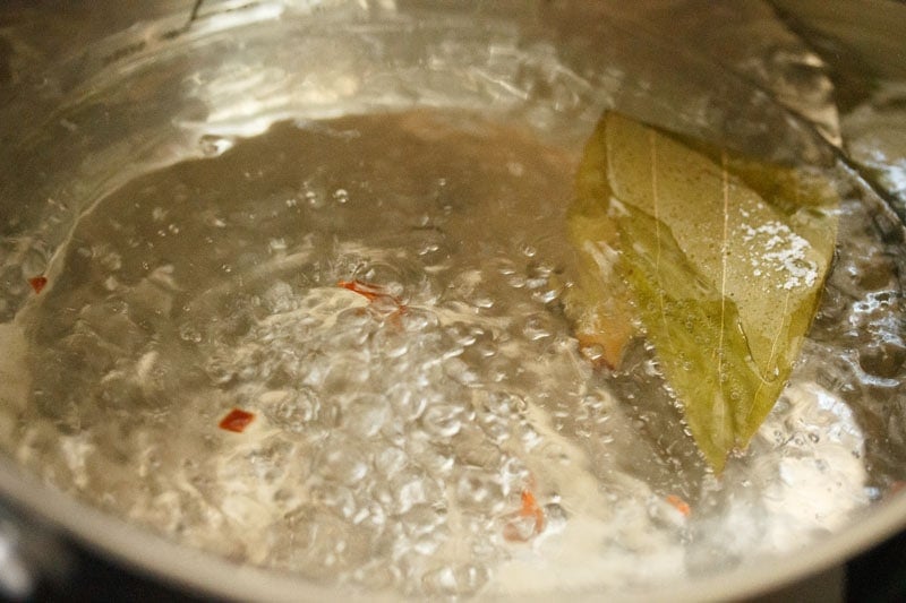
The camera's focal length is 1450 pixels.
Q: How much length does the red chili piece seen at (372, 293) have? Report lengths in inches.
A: approx. 0.5 inches
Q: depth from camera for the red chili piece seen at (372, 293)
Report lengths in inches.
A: approx. 9.8 inches
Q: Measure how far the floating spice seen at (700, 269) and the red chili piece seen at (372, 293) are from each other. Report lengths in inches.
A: approx. 2.3 inches
